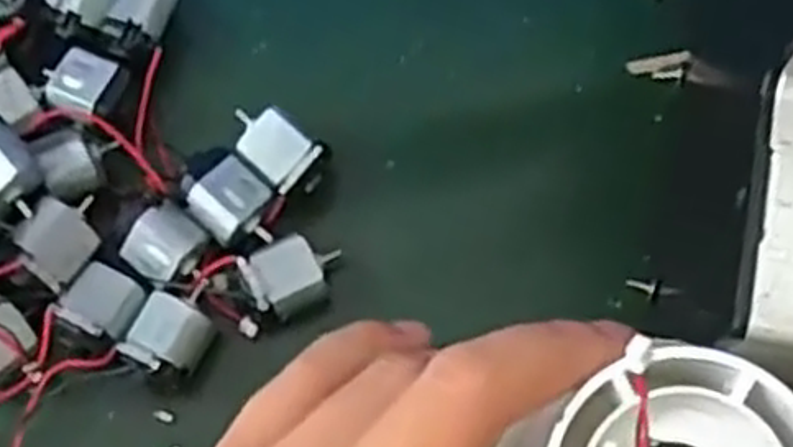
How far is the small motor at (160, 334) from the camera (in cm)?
28.8
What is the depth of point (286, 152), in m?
0.289
